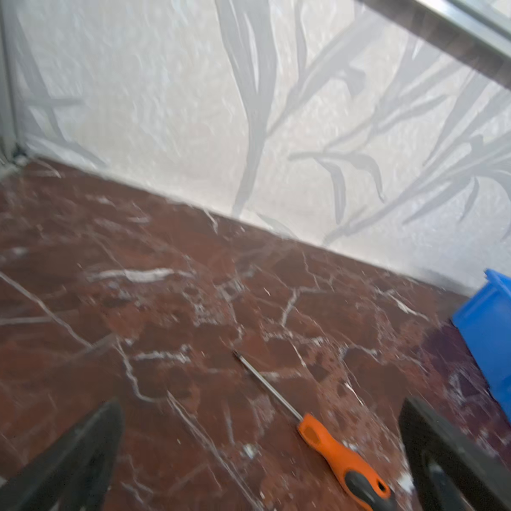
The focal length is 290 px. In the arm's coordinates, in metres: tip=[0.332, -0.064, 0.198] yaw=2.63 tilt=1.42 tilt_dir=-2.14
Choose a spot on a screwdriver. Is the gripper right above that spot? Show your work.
Screwdriver: at (362, 483)
Where the gripper would land: below the picture
Error right in the picture ≈ 0.164 m
Error up in the picture ≈ 0.046 m
Picture right, in the arm's axes = (cos(yaw), sin(yaw)) = (cos(2.63), sin(2.63)) = (-0.872, 0.490)
Picture up, in the arm's axes = (-sin(yaw), cos(yaw)) = (-0.490, -0.872)
Move = error right × picture right + error up × picture up = 0.164 × (-0.872, 0.490) + 0.046 × (-0.490, -0.872) = (-0.166, 0.040) m
Target = tip + move = (0.332, -0.064) + (-0.166, 0.040) = (0.166, -0.024) m
Distance to move = √((-0.166)² + 0.040²) = 0.171 m
Lined up (within 0.02 m)? 0.171 ≥ 0.02, so no
